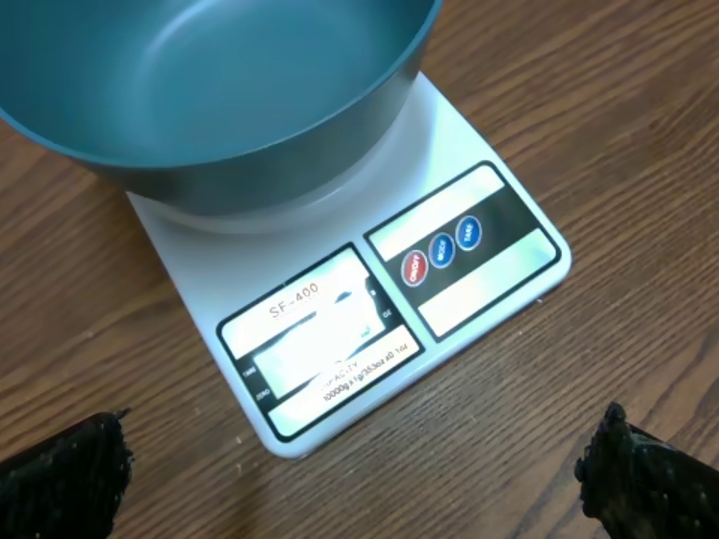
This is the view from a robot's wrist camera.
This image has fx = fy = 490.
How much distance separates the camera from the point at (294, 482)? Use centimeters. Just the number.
19.6
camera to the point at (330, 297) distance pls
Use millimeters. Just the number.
203
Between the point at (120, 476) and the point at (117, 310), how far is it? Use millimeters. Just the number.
152
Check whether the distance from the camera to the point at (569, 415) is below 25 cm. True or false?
true
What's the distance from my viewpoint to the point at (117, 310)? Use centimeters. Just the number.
22.9
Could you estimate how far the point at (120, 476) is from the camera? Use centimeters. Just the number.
9.4
